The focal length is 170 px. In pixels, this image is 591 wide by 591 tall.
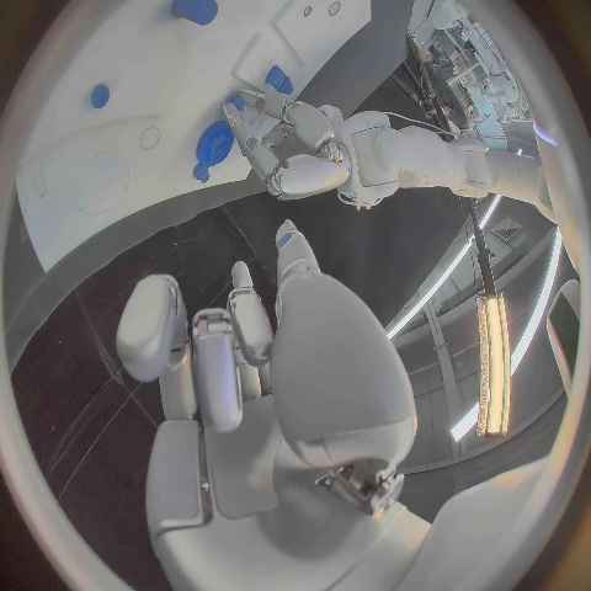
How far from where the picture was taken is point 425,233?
0.799 meters

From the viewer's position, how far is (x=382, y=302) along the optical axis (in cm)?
107.4

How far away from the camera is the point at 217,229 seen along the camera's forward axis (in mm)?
806

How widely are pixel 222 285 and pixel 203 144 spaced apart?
25.77 inches

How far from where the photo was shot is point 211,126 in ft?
0.534

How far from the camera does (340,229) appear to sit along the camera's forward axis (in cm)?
88.3

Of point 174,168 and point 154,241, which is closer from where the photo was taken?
point 174,168

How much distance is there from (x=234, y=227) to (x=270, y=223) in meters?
0.206

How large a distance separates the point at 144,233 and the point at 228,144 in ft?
0.567

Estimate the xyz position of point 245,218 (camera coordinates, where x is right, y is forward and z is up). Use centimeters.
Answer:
(-25.1, 89.6, 34.9)

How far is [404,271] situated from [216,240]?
1.151 m

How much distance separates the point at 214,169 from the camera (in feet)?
0.799

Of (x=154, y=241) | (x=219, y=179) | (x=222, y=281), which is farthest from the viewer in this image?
(x=222, y=281)

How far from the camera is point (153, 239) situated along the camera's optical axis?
0.564 meters

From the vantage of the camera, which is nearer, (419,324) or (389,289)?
(389,289)

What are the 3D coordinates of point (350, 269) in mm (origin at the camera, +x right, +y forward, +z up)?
(378, 989, 127)

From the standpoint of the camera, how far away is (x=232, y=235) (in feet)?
2.834

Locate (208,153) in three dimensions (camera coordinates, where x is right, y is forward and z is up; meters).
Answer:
(-0.111, 0.182, 0.156)

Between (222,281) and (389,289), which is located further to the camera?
(389,289)

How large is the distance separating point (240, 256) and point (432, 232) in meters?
1.169

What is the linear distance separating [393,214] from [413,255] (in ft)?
0.905

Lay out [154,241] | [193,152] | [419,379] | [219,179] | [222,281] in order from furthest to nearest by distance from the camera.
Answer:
[419,379] → [222,281] → [154,241] → [219,179] → [193,152]

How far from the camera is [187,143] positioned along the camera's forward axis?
157mm
